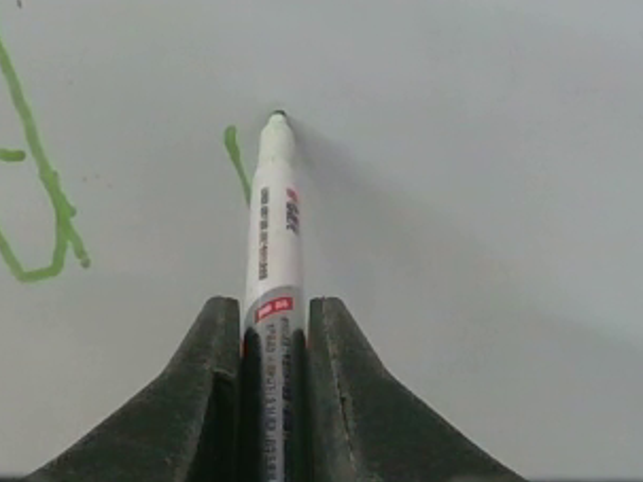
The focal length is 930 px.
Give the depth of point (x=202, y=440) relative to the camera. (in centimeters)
8.9 cm
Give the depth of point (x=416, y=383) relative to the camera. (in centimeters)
25.6 cm
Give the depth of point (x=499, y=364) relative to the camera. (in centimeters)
25.5 cm
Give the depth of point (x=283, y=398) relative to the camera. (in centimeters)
10.1 cm
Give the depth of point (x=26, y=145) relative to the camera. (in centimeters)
22.1 cm
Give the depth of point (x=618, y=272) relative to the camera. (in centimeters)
24.4 cm
